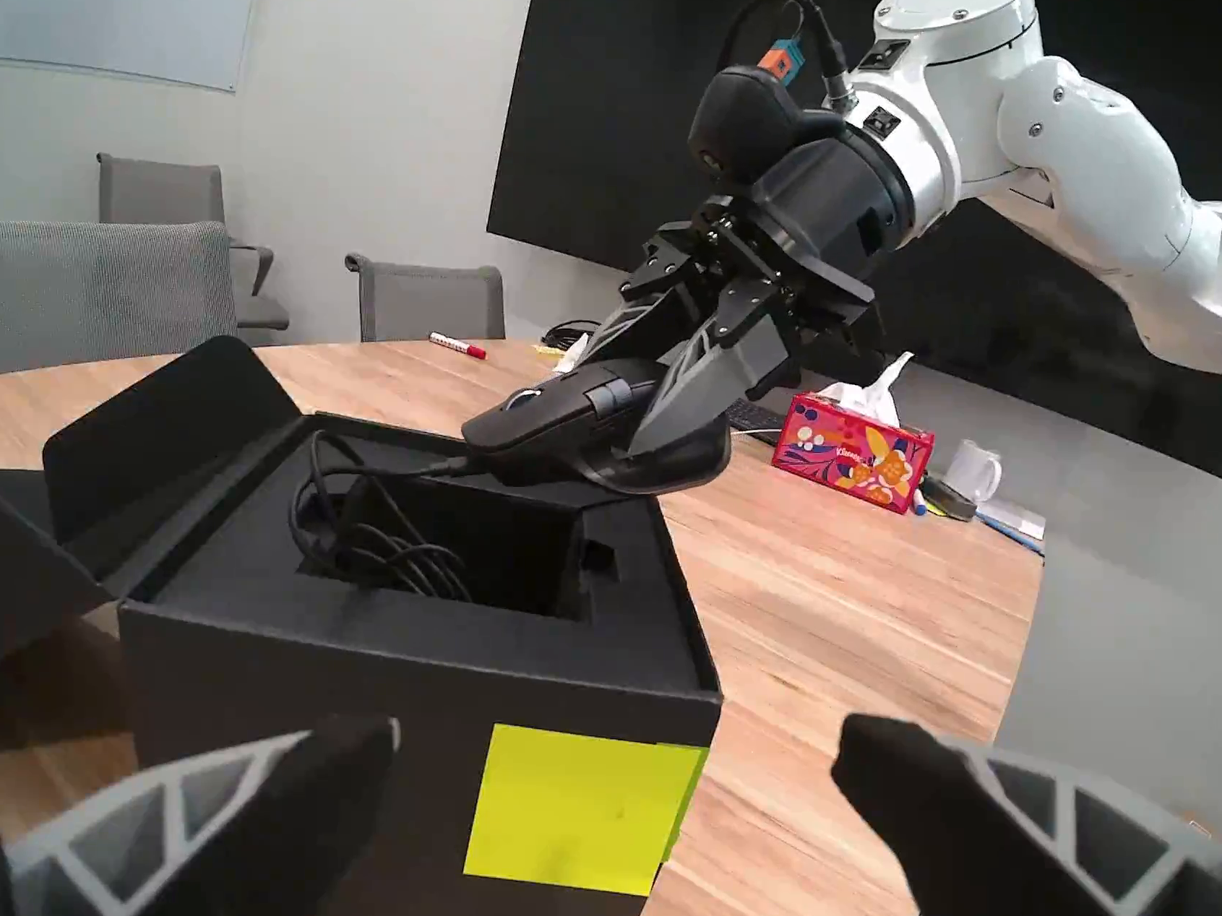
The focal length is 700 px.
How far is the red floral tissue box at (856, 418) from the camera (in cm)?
107.9
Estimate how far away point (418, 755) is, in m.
0.247
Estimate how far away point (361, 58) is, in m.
1.961
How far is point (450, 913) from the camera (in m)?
0.287
